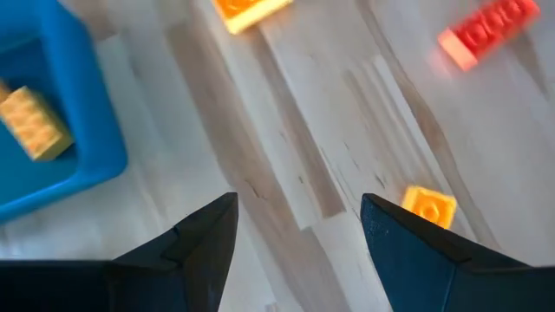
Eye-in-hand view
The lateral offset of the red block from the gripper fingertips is 0.142 m right.
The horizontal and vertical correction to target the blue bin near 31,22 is 0.252 m left and 0.088 m up.
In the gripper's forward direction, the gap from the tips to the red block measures 0.147 m.
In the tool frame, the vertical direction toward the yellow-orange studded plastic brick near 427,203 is down.
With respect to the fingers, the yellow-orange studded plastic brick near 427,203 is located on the right.
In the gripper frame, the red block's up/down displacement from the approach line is 0.069 m up.
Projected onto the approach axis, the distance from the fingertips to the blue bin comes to 0.202 m.
